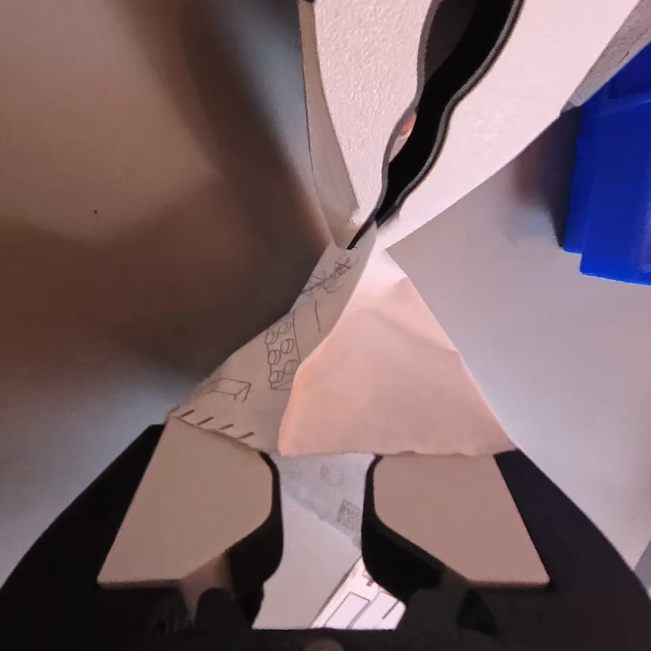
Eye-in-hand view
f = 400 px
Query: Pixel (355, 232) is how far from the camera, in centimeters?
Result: 11.7 cm.
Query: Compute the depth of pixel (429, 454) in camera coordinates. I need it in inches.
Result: Around 3.3 in.
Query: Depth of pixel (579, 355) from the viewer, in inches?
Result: It's 9.4 in away.
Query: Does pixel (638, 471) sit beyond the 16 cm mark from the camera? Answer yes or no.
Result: Yes.
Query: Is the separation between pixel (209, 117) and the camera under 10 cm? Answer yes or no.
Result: No.
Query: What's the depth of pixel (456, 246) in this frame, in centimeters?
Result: Its depth is about 19.2 cm.
